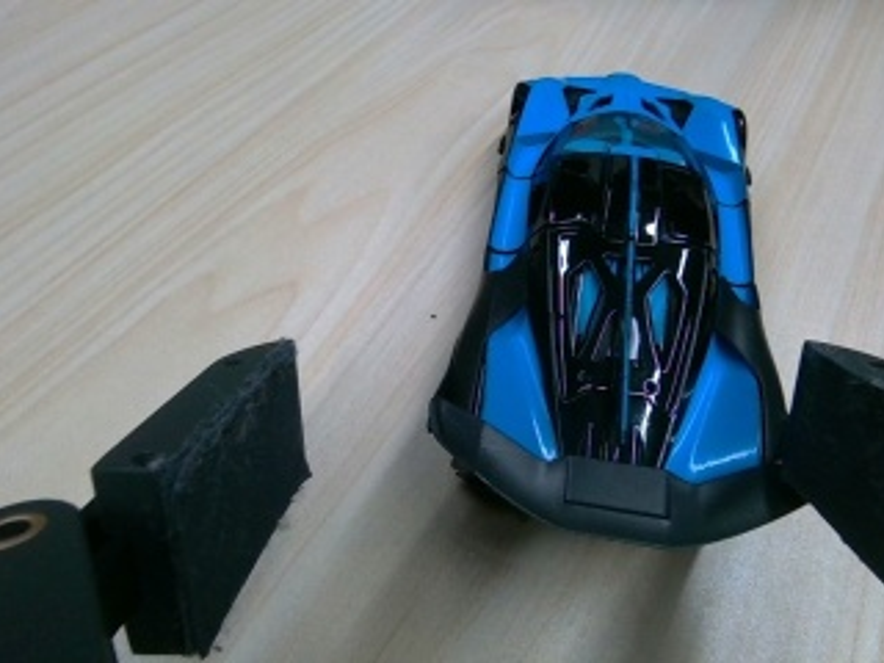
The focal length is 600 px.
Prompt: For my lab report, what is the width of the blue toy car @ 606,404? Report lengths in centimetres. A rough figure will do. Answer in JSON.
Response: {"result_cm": 6}

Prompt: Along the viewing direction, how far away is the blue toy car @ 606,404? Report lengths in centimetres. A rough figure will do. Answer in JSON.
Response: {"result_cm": 11}

